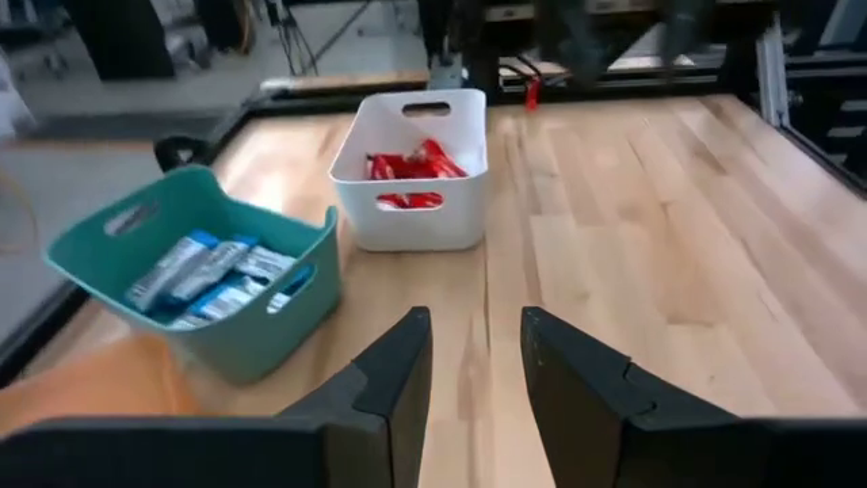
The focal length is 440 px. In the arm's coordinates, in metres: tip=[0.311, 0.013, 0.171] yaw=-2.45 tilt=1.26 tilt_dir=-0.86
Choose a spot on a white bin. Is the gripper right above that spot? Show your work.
White bin: at (393, 126)
Spot straight below the gripper: below the image
Gap right in the image ≈ -0.069 m
Gap up in the image ≈ 0.420 m
Image right, in the arm's axes = (cos(yaw), sin(yaw)) = (cos(-2.45), sin(-2.45)) = (-0.770, -0.638)
Image up, in the arm's axes = (-sin(yaw), cos(yaw)) = (0.638, -0.770)
Move = gap right × image right + gap up × image up = -0.069 × (-0.770, -0.638) + 0.420 × (0.638, -0.770) = (0.321, -0.279) m
New position = tip + move = (0.311, 0.013) + (0.321, -0.279) = (0.632, -0.266) m
Length of the move = √(0.321² + (-0.279)²) = 0.425 m
Lined up (within 0.02 m)? 0.425 ≥ 0.02, so no
